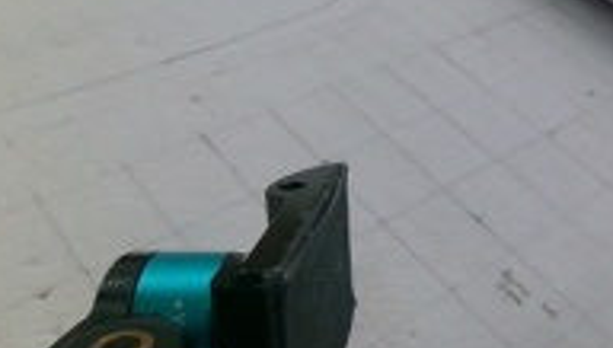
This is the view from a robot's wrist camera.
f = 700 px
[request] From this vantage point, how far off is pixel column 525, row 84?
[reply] Its depth is about 205 mm.
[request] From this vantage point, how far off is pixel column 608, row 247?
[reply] Its depth is about 159 mm.
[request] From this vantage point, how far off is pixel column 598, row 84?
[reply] Its depth is about 207 mm.
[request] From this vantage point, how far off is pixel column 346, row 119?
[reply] Its depth is about 189 mm.
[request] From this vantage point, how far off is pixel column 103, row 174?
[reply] Its depth is about 173 mm.
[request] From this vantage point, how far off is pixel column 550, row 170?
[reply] Its depth is about 178 mm.
